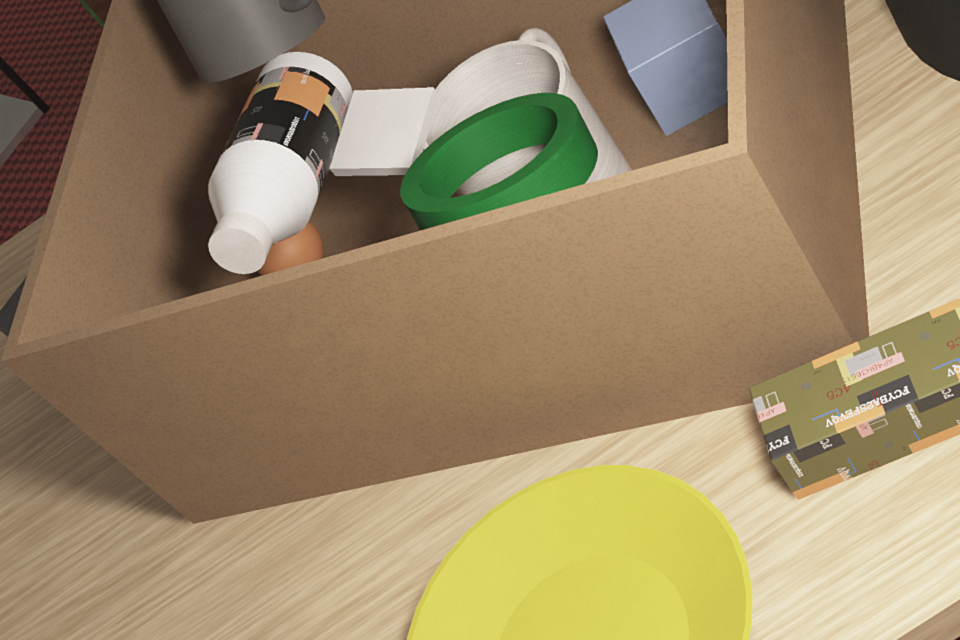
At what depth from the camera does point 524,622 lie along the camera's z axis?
82.5cm

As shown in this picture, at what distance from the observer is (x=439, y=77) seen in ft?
3.573

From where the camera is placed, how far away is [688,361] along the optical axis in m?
0.819

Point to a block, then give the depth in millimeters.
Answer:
[673,57], 939 millimeters

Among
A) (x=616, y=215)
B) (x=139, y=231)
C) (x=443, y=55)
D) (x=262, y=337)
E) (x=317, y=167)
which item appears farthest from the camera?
(x=443, y=55)

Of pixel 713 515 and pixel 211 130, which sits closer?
pixel 713 515

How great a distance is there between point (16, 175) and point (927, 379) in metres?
2.110

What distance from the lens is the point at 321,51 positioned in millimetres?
1079

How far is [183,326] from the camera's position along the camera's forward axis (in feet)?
2.720

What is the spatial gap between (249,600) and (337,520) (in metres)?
0.064

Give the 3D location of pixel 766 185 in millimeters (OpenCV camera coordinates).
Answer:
(121, -57, 718)

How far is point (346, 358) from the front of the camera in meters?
0.839

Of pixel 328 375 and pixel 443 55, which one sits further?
pixel 443 55

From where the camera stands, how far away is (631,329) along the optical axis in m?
0.803

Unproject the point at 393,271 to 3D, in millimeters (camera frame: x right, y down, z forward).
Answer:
(-40, -22, 782)

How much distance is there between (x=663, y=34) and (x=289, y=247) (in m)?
0.257

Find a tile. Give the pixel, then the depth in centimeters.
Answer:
(384, 131), 93.2 centimeters

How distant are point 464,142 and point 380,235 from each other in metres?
0.185

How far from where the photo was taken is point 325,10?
1051mm
